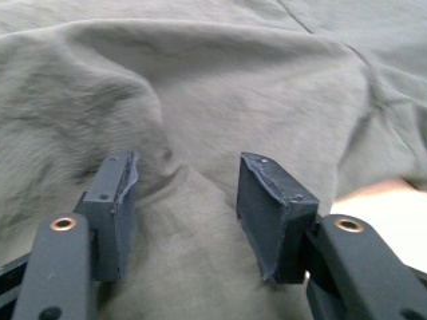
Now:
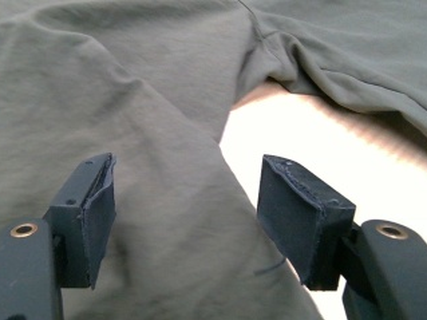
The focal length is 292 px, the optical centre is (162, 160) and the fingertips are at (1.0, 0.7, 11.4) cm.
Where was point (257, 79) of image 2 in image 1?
[378, 178]
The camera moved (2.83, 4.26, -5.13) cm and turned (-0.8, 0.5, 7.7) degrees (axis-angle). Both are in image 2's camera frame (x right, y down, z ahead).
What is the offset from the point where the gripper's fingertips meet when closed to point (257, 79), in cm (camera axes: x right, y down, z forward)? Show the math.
In image 1: (378, 178)
Lens distortion: small
Without the rotation = (378, 178) rotated by (0.8, -0.5, -7.7) degrees = (374, 145)
Shift in x = 374 − 257 = 117 px
Pixels from centre = 374 − 162 = 212 px
Depth = (focal length × move right − pixels from centre × move ahead) ÷ shift = (292 × 2.83 − 212 × (-5.13)) ÷ 117 = (826.36 − (-1087.56)) ÷ 117 = 1913.92 ÷ 117 = 16.4 cm
Right of the camera = (x − centre x) × depth ÷ focal length = (257 − 162) × 16.4 ÷ 292 = 5.3 cm
Down from the camera = (y − centre y) × depth ÷ focal length = (79 − 160) × 16.4 ÷ 292 = -4.5 cm
From the fingertips = (right, down, depth) − fingertips = (5.3, -4.5, 16.4) − (1.0, 0.7, 11.4) = (4.3, -5.2, 5.0) cm
Between the fingers? no
